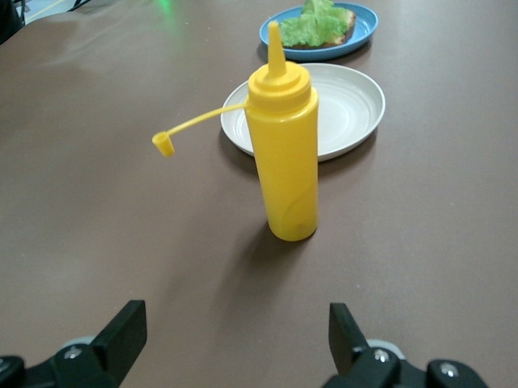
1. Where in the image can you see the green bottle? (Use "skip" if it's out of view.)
skip
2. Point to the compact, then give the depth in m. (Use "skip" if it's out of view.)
skip
3. Is the yellow squeeze bottle at (283, 153) at a distance of less than 0.05 m from the tips of the gripper fingers? Answer yes or no. (Use "skip" if it's out of view.)
no
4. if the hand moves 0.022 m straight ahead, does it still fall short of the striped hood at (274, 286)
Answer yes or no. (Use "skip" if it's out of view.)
skip
